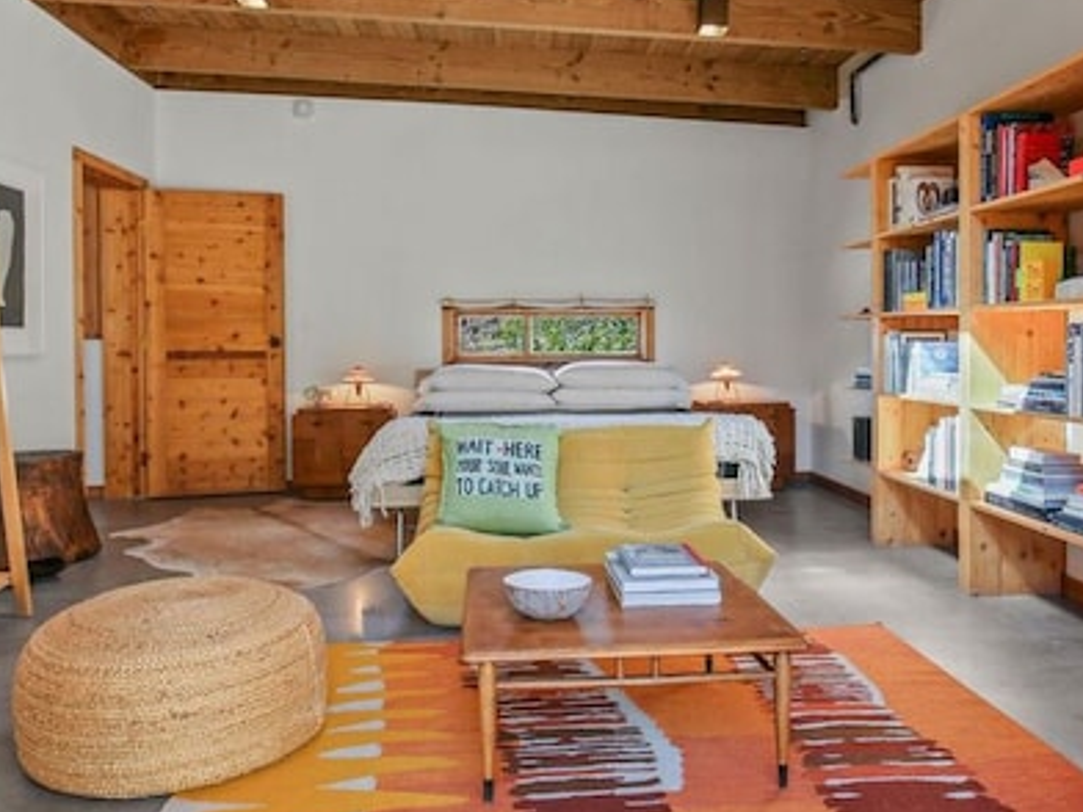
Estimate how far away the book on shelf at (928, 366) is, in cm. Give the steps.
Edge pixels: (937, 338), (936, 401)
True size ≈ 29.0 cm
Size in the image = √((937 - 936)² + (401 - 338)²) = 63 px
Focal length ≈ 880 px
Distance = focal length × true size / size in the image = 880 × 29.0 / 63 = 405.1 cm
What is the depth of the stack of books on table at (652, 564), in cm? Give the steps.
Edge pixels: (606, 561), (703, 562)
True size ≈ 26.0 cm
Size in the image = √((703 - 606)² + (562 - 561)²) = 97 px
Distance = focal length × true size / size in the image = 880 × 26.0 / 97 = 235.9 cm
